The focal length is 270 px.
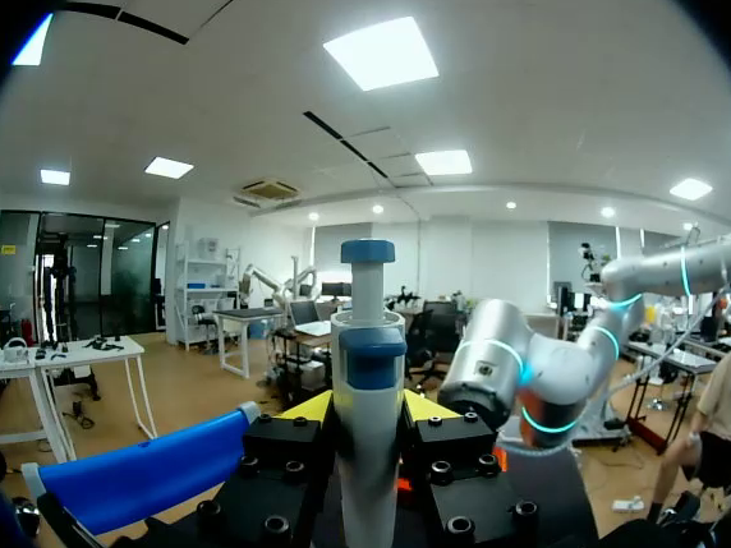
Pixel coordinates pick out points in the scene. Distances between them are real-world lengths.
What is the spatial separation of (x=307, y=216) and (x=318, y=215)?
0.949ft

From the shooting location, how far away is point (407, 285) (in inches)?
215.13

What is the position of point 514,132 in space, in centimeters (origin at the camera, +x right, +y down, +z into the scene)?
(139.5, -136.9, 203.6)

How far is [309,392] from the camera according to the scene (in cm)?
245.5

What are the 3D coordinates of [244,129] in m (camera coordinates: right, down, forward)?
(-1.188, -1.454, 2.232)

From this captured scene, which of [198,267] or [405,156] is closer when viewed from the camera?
[405,156]

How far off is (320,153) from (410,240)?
3041 mm

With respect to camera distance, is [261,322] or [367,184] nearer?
[367,184]

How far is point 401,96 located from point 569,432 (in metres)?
2.262

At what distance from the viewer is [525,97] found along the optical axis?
4.902 feet

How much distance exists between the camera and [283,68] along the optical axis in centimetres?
143.9

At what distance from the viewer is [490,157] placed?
2656 millimetres

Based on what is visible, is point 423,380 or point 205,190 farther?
point 205,190

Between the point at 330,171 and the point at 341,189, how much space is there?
2.459 ft

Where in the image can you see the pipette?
[366,357]

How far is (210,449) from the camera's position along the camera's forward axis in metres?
0.198

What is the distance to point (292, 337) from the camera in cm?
198.7

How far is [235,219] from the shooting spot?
4915 millimetres
